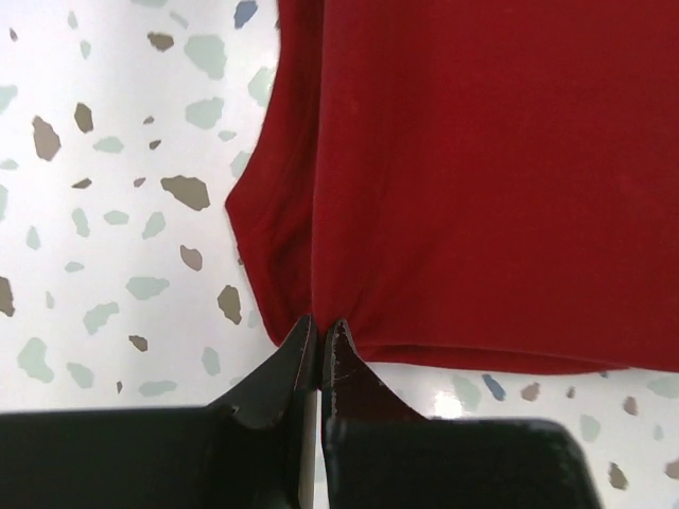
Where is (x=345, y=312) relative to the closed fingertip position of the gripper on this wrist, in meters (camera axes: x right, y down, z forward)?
(0.008, -0.003, 0.014)

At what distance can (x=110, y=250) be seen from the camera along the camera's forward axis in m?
0.20

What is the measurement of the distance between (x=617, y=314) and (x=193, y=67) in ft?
0.79

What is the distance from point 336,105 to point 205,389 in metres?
0.15

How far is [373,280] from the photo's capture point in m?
0.19

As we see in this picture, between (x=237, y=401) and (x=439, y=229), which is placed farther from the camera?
(x=439, y=229)

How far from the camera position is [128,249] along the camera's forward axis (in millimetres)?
197

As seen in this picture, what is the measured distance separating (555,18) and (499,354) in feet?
0.54

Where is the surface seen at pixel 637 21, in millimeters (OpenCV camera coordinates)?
(139, -113, 196)

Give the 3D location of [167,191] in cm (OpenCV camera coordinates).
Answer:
(-8.6, -3.2, 19.8)

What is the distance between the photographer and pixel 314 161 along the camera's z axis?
0.20m

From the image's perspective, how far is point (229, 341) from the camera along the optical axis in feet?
0.66

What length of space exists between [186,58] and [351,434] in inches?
8.42

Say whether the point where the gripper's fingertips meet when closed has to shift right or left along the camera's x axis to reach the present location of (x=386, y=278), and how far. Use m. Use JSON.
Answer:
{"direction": "right", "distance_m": 0.027}

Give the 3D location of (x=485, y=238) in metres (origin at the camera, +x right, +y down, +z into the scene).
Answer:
(0.068, -0.010, 0.201)

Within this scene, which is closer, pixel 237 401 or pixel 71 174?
pixel 237 401

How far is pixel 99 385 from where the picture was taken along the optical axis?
7.75 inches

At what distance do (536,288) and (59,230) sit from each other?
0.760 feet

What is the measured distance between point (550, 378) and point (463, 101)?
148 mm

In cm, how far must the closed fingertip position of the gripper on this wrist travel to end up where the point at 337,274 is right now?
2.3

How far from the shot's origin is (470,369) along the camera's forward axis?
0.676 ft

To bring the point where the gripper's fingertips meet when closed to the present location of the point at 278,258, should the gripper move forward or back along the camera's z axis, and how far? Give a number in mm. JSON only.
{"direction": "forward", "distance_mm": 50}

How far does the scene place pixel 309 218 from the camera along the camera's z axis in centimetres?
19.9

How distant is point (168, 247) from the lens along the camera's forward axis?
199 mm
